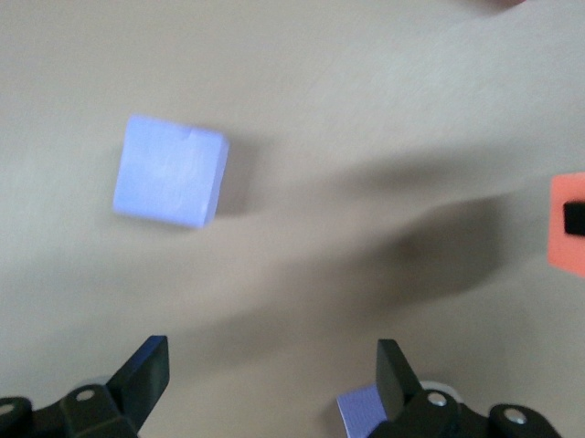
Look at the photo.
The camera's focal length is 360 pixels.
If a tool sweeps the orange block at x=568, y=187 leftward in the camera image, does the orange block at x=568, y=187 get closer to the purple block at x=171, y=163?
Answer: Yes
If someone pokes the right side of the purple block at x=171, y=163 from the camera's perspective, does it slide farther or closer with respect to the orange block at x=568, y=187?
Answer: Farther
